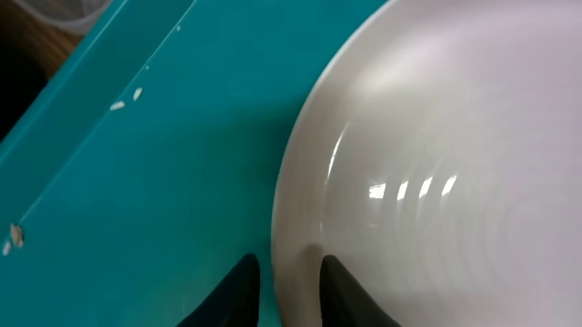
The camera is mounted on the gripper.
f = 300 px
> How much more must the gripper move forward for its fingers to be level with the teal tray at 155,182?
0.033 metres.
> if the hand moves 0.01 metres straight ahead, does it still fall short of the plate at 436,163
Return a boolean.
True
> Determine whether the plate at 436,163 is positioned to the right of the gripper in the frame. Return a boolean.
True
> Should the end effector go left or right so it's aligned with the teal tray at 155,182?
Left.
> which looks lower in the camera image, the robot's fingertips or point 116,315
Point 116,315.
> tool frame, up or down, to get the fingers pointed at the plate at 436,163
Up.
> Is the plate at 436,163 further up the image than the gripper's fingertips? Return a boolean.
True.
